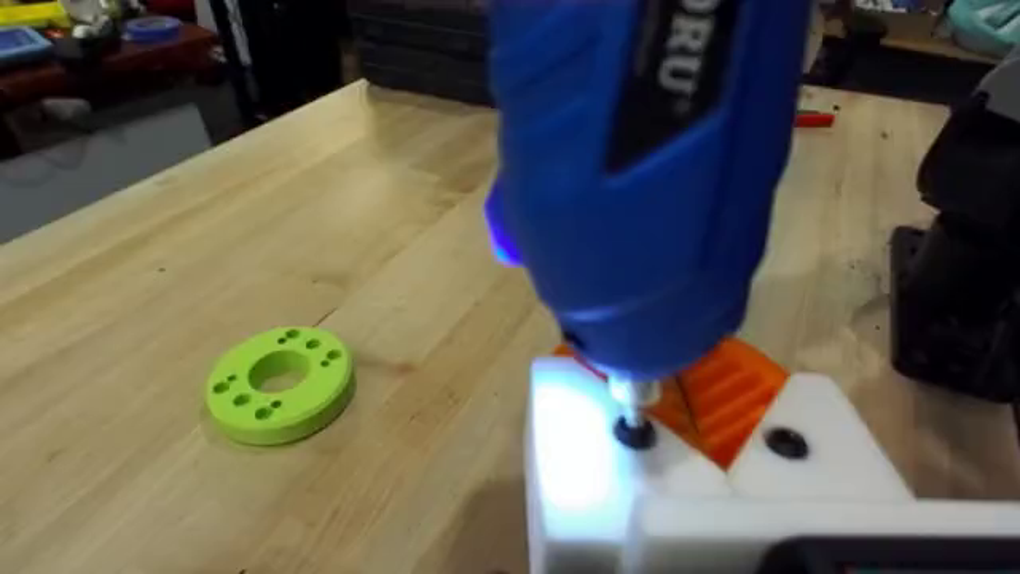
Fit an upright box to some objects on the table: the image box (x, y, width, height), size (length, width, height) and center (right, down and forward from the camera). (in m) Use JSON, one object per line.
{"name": "green round disc", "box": [206, 327, 149, 118], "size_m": [0.084, 0.084, 0.021], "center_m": [-0.144, 0.065, 0.369]}

